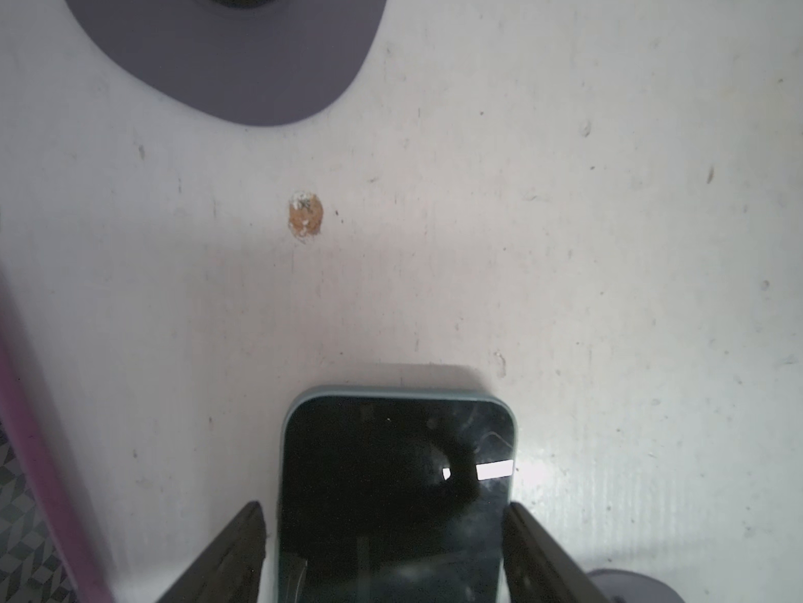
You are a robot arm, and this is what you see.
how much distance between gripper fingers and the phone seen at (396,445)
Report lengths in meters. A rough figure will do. 0.02 m away.
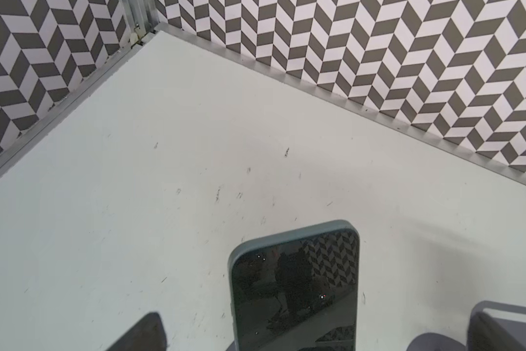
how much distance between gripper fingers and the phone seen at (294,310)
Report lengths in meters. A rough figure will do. 0.10 m away.
